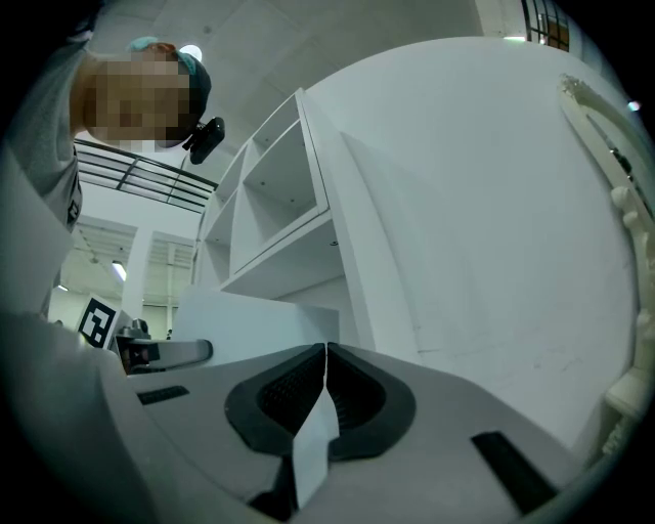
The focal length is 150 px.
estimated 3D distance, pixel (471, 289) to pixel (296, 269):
36.8 cm
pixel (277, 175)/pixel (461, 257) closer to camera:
Pixel (461, 257)
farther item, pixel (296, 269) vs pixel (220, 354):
Pixel (296, 269)
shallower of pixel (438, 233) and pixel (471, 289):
Pixel (471, 289)
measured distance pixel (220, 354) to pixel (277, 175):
47.4 cm
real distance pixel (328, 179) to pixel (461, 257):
30.9 cm
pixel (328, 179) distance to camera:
18.9 cm
